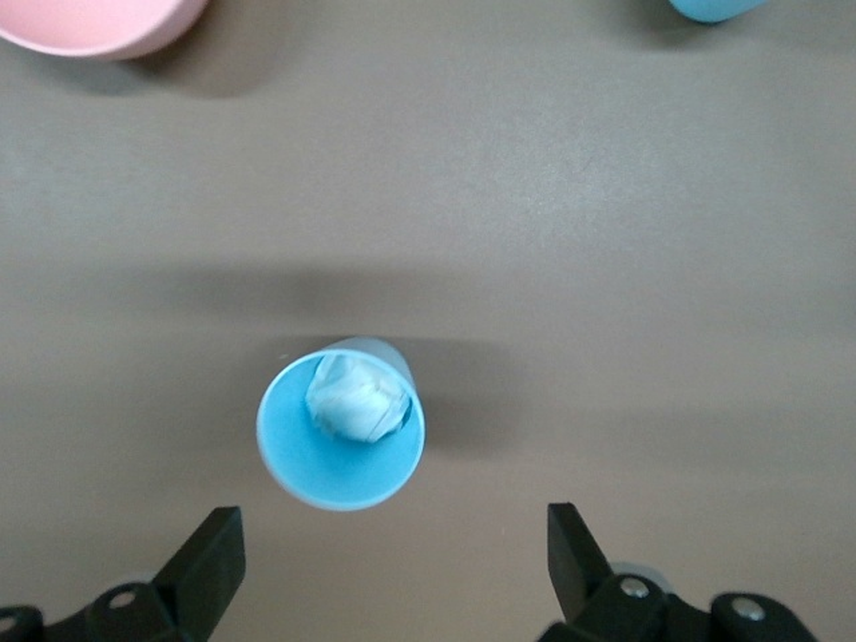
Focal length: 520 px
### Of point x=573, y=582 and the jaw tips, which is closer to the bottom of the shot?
Point x=573, y=582

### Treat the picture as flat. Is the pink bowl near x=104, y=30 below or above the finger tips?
Above

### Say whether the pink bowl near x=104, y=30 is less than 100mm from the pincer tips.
No

